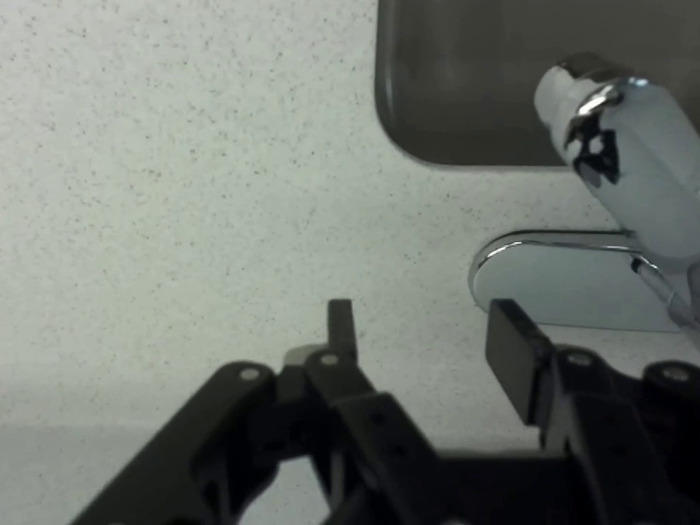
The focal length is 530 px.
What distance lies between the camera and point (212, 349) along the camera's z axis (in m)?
0.358

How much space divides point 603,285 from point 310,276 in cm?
17.0

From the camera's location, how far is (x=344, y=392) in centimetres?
11.1

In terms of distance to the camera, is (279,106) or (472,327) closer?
(279,106)

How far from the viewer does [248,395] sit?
109 millimetres

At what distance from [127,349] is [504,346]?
28.3 centimetres

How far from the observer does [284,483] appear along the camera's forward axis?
0.359 metres

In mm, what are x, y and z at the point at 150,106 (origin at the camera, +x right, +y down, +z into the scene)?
(-103, -81, 270)

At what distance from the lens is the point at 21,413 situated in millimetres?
391

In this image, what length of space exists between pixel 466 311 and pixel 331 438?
0.244 m

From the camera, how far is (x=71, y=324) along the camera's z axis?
34.6 centimetres

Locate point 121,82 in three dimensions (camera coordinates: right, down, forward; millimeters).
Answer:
(-115, -91, 263)

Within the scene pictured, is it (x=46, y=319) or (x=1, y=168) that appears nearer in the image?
(x=1, y=168)

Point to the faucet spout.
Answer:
[653, 168]

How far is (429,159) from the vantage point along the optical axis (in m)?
0.291

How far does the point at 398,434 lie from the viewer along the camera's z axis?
0.304ft

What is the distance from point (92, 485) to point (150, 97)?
0.856 feet

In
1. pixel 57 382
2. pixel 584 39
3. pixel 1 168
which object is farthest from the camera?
pixel 57 382
